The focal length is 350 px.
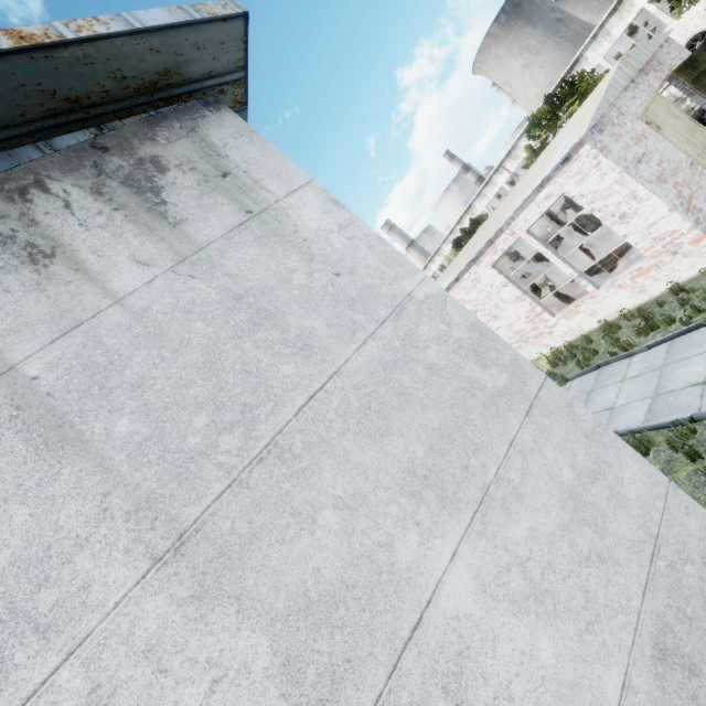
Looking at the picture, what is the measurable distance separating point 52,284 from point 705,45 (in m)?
20.2

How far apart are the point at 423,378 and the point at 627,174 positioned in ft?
35.7

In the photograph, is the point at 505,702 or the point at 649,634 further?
the point at 649,634

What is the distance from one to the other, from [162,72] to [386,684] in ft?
15.0

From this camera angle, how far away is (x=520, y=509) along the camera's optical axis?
2531 mm

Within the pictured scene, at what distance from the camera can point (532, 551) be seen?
243 centimetres

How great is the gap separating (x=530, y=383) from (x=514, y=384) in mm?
160

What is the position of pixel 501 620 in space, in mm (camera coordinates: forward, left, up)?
(2205, -927, -1671)

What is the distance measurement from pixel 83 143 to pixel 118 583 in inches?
122

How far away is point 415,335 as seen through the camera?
2885mm

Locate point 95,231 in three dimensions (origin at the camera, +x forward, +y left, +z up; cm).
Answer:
(250, 183, 86)

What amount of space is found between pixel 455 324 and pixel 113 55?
130 inches

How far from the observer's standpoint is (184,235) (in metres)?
2.68

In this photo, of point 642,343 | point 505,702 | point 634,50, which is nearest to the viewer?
point 505,702

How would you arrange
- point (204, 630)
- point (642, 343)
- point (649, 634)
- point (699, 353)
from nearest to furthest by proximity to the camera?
1. point (204, 630)
2. point (649, 634)
3. point (699, 353)
4. point (642, 343)

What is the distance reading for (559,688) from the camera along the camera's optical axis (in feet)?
7.02

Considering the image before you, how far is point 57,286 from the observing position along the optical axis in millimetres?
2287

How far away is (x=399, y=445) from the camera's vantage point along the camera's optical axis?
97.7 inches

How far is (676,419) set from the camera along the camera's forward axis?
6.34 metres

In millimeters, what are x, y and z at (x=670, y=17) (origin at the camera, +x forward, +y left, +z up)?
(28281, -25409, 26911)

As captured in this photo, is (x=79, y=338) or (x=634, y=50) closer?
(x=79, y=338)

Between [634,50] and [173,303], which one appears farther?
[634,50]

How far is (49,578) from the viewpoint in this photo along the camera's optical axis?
1.73 meters
